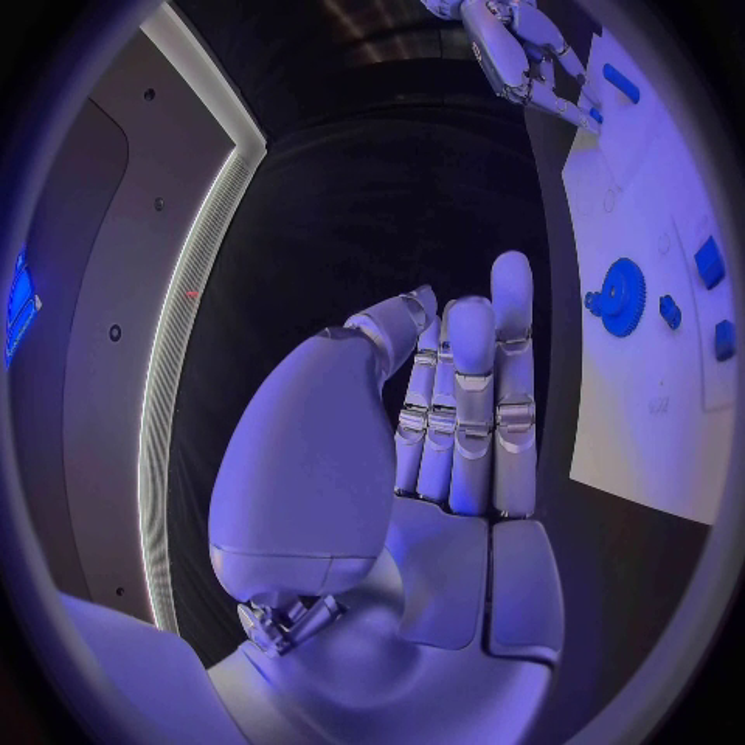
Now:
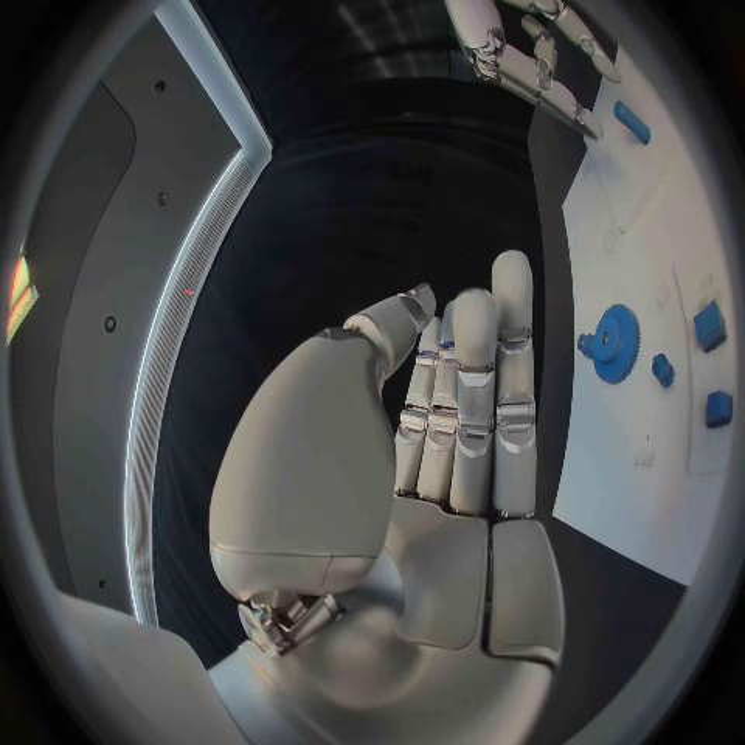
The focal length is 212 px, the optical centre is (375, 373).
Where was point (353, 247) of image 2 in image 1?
[353, 232]
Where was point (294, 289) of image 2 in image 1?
[296, 279]
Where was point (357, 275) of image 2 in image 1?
[359, 259]
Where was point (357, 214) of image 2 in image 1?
[356, 200]
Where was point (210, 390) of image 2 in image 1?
[217, 388]
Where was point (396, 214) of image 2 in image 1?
[395, 197]
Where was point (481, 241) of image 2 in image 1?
[482, 216]
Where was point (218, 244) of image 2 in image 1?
[217, 243]
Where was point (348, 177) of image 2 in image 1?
[344, 164]
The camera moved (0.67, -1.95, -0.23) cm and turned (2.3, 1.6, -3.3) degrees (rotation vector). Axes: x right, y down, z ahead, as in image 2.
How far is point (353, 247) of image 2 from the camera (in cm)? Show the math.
Same point in image 1: (353, 232)
Lens distortion: too large to triangulate
Depth by eye ≈ 75.9 cm
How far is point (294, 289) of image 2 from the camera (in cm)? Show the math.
Same point in image 1: (296, 279)
Lens distortion: too large to triangulate
Depth by eye ≈ 79.0 cm
